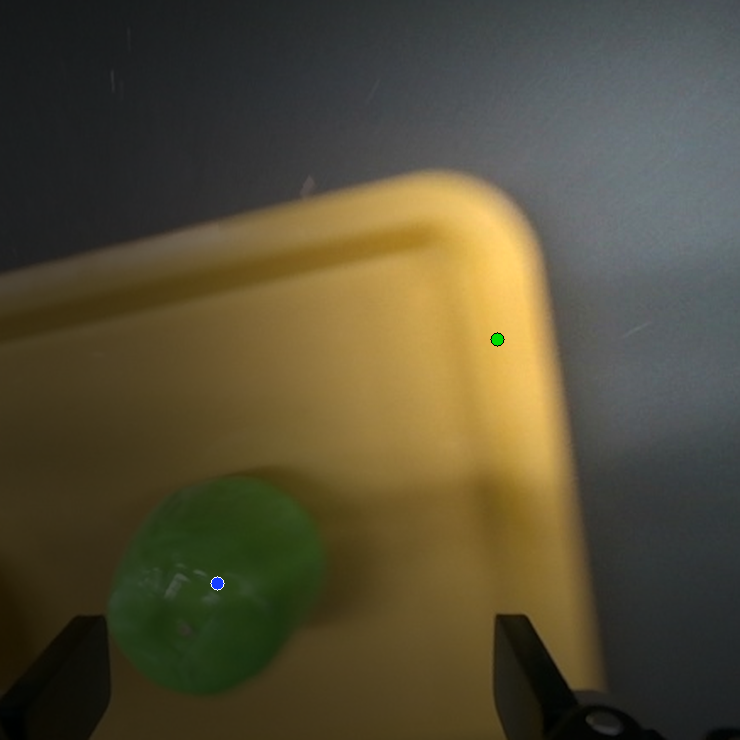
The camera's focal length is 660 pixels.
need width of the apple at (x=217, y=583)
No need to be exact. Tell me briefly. Close to 8 cm.
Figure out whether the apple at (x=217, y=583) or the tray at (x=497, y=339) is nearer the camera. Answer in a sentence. I'd say the apple.
